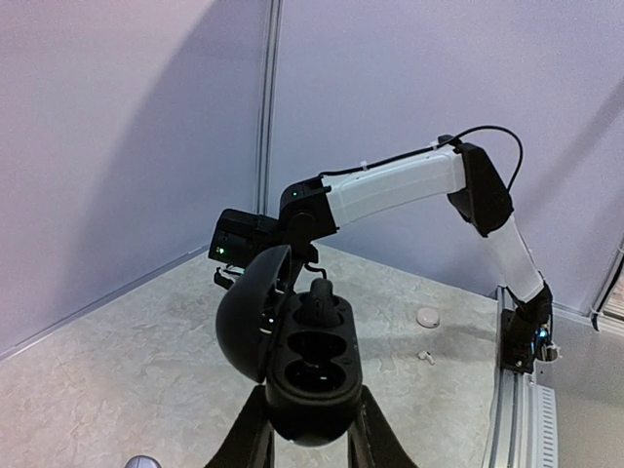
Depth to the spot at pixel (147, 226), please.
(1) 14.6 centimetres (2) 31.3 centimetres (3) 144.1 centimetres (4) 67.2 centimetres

4

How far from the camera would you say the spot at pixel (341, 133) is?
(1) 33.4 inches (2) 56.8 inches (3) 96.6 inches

1

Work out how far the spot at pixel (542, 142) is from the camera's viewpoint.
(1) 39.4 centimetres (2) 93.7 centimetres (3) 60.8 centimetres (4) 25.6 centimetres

3

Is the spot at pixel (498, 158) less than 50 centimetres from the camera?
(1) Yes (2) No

2

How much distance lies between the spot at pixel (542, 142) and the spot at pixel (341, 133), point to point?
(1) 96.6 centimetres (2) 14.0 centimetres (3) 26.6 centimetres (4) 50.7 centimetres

4

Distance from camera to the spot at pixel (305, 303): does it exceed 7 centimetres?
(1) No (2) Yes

2

